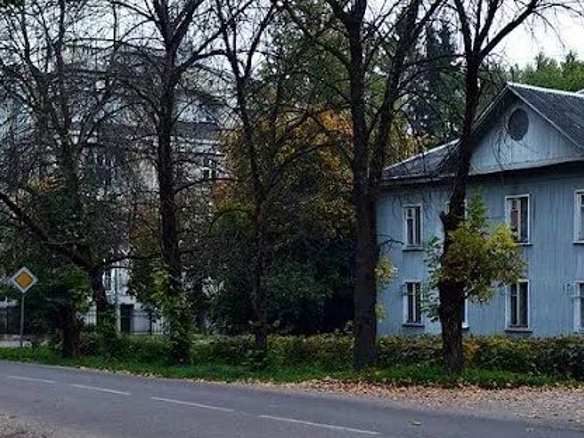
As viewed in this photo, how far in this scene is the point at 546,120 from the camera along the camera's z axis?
36986 millimetres

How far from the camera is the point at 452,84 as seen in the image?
98.1 ft

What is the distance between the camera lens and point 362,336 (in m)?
31.3

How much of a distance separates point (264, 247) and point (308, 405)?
58.1 feet

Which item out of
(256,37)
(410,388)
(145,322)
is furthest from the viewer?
(145,322)

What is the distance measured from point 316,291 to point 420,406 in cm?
2401

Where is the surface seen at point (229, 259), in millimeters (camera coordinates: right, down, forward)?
(-2111, 1387, 43343)

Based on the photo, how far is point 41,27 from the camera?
3365 centimetres

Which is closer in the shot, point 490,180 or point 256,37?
point 256,37

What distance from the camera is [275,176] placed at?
35.8 metres

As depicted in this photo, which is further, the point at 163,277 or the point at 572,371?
the point at 163,277

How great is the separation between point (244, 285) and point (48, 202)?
9.78m

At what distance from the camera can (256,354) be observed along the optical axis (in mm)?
35235

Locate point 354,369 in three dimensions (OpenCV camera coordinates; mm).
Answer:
(1549, 3763, 31006)

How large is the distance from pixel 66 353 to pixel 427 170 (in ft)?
44.9

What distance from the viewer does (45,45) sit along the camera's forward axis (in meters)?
33.3

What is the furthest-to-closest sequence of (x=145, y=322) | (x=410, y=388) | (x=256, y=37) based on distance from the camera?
(x=145, y=322) > (x=256, y=37) > (x=410, y=388)

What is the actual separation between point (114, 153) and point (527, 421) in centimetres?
2110

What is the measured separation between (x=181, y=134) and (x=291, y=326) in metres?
9.38

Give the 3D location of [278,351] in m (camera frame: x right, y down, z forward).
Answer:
(-0.37, 3.77, 35.60)

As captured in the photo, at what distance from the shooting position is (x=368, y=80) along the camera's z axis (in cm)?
3425

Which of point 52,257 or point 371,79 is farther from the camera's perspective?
point 52,257

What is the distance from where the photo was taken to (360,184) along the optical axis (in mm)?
30570
